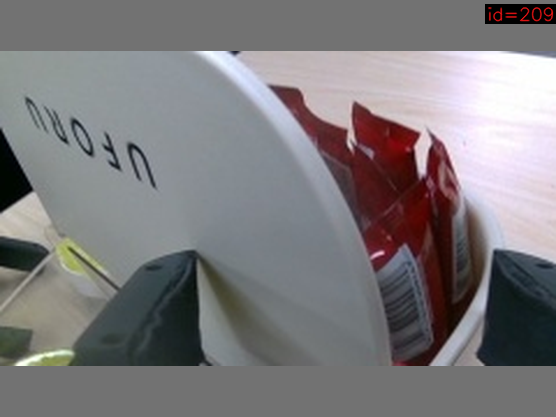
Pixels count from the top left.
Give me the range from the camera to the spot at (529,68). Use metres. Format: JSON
{"value_m": 0.423}

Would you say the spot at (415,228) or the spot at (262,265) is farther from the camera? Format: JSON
{"value": "spot at (415,228)"}

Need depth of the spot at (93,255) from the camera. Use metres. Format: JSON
{"value_m": 0.175}

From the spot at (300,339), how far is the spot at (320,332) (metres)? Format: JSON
{"value_m": 0.009}

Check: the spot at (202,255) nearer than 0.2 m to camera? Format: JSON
{"value": true}

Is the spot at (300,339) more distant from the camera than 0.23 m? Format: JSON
{"value": false}

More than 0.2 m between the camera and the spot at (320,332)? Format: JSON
{"value": false}

